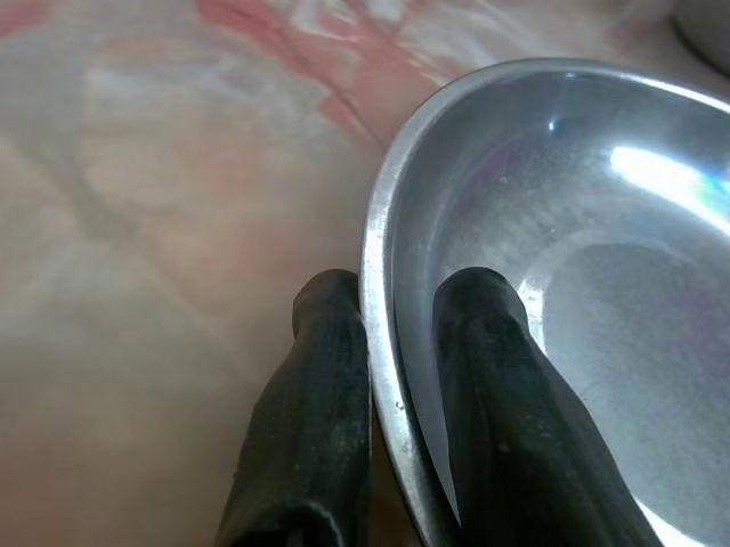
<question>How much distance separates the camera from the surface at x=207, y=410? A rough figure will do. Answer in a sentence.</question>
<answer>Measured from the camera, the surface at x=207, y=410 is 10 cm away.</answer>
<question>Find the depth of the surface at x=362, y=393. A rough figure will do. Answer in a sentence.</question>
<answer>The distance from the camera to the surface at x=362, y=393 is 6 cm.</answer>
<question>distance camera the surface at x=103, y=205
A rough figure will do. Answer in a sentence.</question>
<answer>From the viewpoint of this photo, the surface at x=103, y=205 is 12 cm away.</answer>
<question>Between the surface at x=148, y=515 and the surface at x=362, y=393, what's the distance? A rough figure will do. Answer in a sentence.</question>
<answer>The distance separating the surface at x=148, y=515 and the surface at x=362, y=393 is roughly 5 cm.</answer>
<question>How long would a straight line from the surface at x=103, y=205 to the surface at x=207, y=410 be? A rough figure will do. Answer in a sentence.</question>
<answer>Going straight from the surface at x=103, y=205 to the surface at x=207, y=410 covers 6 cm.</answer>
